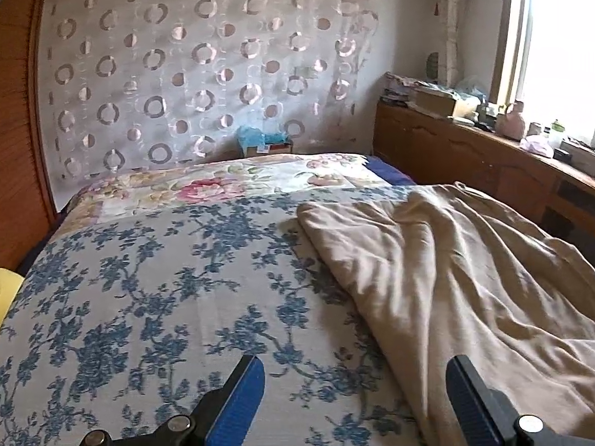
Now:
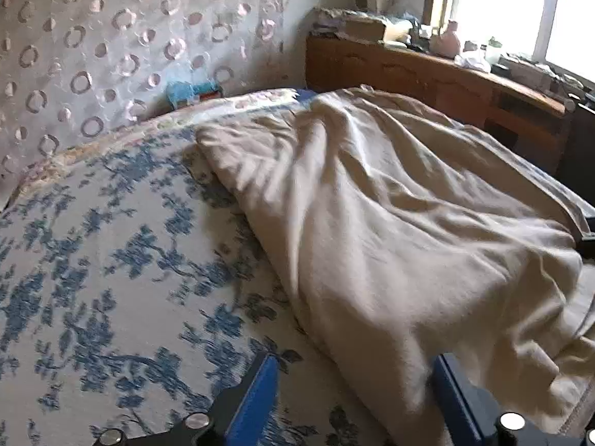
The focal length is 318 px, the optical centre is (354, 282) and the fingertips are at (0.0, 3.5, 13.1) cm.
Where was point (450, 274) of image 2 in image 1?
[553, 408]
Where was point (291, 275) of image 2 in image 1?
[422, 397]
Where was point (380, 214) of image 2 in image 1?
[491, 339]
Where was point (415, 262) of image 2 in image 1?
[524, 394]
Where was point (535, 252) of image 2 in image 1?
out of view
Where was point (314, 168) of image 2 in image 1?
[431, 281]
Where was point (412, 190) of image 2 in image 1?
[514, 314]
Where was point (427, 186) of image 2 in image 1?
[524, 308]
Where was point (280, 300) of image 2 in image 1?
[405, 415]
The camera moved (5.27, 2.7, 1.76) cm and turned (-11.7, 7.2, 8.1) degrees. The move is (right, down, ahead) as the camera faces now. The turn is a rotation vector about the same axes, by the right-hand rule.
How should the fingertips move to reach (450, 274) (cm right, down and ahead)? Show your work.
Match in image 1: (553, 408)
Lens distortion: too large to triangulate
Depth ≈ 14.8 cm
Right of the camera = (x - centre x) × depth / focal length = (450 - 354) × 14.8 / 318 = 4.5 cm
Down from the camera = (y - centre y) × depth / focal length = (274 - 282) × 14.8 / 318 = -0.4 cm
From the fingertips = (right, down, depth) - fingertips = (4.5, -0.4, 14.8) - (0.0, 3.5, 13.1) = (4.5, -3.9, 1.7) cm
Would the fingertips close on that exact spot? no
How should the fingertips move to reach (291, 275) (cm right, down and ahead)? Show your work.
Match in image 1: (422, 397)
Lens distortion: small
Corrected for the turn = (422, 397) rotated by (11.7, -7.2, -8.1) degrees = (389, 319)
Parallax in x = 389 - 291 = 98 px
Pixels from centre = 389 - 354 = 35 px
Depth = (focal length × move right - pixels from centre × move ahead) / parallax = (318 × 5.27 - 35 × 1.76) / 98 = (1675.86 - 61.6) / 98 = 1614.26 / 98 = 16.5 cm
Right of the camera = (x - centre x) × depth / focal length = (291 - 354) × 16.5 / 318 = -3.3 cm
Down from the camera = (y - centre y) × depth / focal length = (275 - 282) × 16.5 / 318 = -0.4 cm
From the fingertips = (right, down, depth) - fingertips = (-3.3, -0.4, 16.5) - (0.0, 3.5, 13.1) = (-3.3, -3.9, 3.4) cm
Would the fingertips close on that exact spot? no
